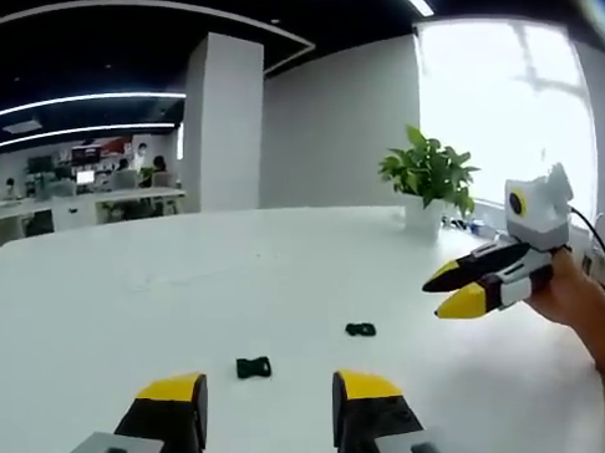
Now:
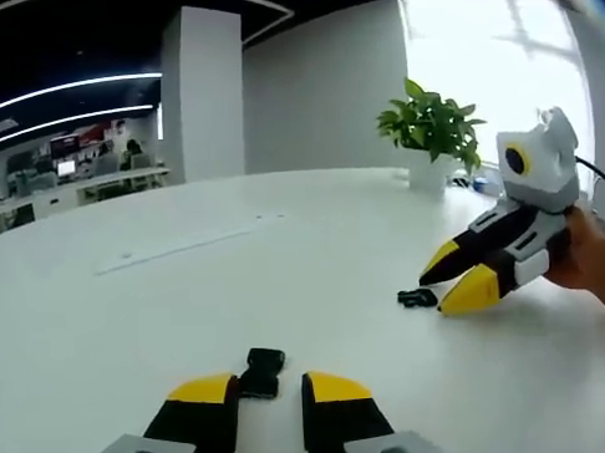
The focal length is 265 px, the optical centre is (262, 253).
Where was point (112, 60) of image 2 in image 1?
[138, 77]
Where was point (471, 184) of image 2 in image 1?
[469, 226]
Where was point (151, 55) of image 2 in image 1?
[176, 76]
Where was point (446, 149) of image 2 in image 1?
[439, 195]
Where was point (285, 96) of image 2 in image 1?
[302, 128]
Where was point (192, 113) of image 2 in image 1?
[211, 140]
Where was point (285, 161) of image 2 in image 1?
[298, 192]
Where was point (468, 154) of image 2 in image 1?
[462, 200]
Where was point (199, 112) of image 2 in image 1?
[218, 139]
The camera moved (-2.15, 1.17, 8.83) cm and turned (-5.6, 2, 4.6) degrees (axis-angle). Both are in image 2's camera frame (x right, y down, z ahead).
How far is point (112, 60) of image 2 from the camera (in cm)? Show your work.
In image 1: (138, 77)
Lens distortion: too large to triangulate
Depth by eye ≈ 260.7 cm
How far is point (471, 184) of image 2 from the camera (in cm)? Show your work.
In image 1: (469, 226)
Lens distortion: too large to triangulate
Depth by eye ≈ 90.3 cm
